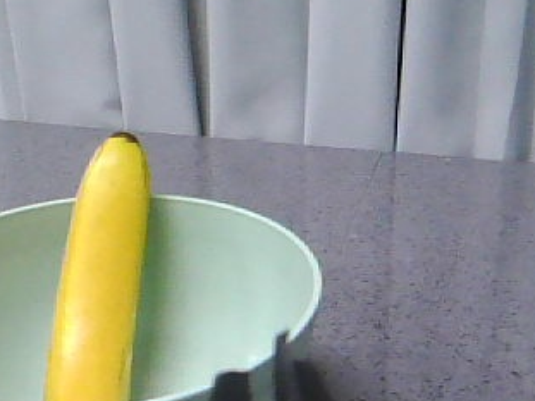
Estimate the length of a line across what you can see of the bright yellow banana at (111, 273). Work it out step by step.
Physical size ≈ 3.8 cm
Endpoints: (62, 268), (139, 276)
Size in the image = √((139 - 62)² + (276 - 268)²) = 77 px
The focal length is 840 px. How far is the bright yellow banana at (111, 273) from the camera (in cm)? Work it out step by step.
Depth = focal length × physical size / size in the image = 840 × 3.8 / 77 = 41.5 cm
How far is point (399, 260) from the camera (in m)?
0.607
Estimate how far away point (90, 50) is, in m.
0.868
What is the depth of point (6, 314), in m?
0.444
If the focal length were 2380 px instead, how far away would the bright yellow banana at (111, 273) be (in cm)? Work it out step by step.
Depth = focal length × physical size / size in the image = 2380 × 3.8 / 77 = 117.5 cm
